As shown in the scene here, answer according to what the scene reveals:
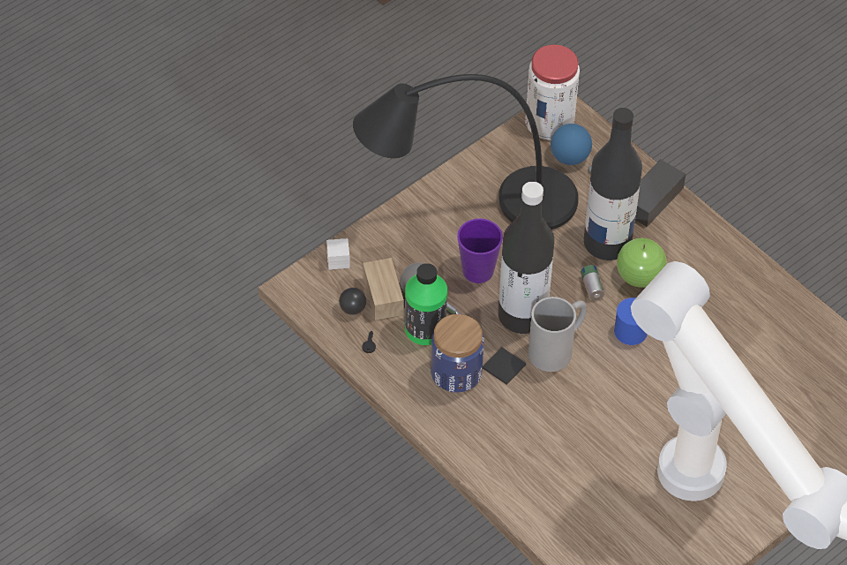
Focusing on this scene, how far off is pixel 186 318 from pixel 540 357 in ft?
4.54

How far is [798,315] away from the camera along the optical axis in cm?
369.7

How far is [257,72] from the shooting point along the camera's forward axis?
5224mm

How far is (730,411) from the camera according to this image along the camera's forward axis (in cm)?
322.9

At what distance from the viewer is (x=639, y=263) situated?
3672mm

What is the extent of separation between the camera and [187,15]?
5.32m

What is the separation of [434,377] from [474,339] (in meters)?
0.10

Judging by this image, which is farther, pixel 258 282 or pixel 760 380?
pixel 258 282

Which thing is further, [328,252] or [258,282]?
[258,282]

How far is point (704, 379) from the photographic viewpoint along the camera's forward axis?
3238 mm

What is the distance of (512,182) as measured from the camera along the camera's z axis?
3.82m

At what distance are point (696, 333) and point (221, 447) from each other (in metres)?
1.62

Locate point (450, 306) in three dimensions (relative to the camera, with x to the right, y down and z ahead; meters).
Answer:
(0.041, 0.037, 3.684)

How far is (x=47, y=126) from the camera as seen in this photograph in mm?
5124

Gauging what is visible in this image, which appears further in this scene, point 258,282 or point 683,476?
point 258,282

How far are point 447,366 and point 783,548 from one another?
4.042 ft

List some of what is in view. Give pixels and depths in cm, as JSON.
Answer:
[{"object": "block", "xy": [657, 191], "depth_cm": 379.1}]

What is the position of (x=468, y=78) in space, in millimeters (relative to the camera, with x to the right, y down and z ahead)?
(66, -301, 3544)
